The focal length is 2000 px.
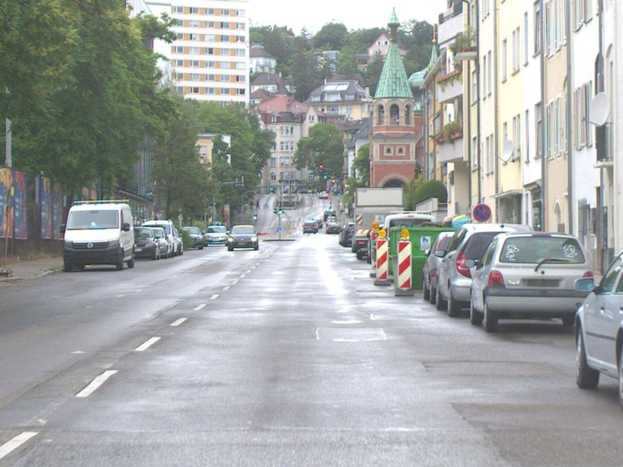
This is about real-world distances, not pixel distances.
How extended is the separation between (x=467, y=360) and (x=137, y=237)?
155 ft

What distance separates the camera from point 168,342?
24.1 meters

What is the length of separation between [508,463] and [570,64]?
4970 centimetres

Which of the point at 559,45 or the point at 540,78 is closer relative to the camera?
the point at 559,45

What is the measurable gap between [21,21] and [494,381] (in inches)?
1009

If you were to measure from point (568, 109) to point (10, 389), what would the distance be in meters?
45.4

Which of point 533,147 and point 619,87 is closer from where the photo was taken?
point 619,87

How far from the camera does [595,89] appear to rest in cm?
5574

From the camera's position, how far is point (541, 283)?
92.4 ft

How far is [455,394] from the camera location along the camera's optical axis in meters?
17.4

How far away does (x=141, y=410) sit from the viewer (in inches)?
625

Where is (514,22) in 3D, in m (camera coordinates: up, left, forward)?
(7.97, -7.72, 76.25)

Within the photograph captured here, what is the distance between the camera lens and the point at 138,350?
2279 centimetres

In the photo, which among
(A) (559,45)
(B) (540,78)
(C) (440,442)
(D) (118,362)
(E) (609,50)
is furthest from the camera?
(B) (540,78)

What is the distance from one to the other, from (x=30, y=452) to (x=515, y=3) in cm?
6459

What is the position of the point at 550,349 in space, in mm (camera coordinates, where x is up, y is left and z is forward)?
(-1372, -2836, 23767)

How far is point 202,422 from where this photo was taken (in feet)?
49.8

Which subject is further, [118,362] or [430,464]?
[118,362]

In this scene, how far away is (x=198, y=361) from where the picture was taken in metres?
21.1

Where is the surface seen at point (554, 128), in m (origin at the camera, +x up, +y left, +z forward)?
(3.41, -7.99, 65.93)

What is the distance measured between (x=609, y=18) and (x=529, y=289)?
2604cm

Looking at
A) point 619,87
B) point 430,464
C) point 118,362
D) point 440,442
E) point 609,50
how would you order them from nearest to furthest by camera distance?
point 430,464 < point 440,442 < point 118,362 < point 619,87 < point 609,50

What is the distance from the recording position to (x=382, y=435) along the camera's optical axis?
1407 centimetres
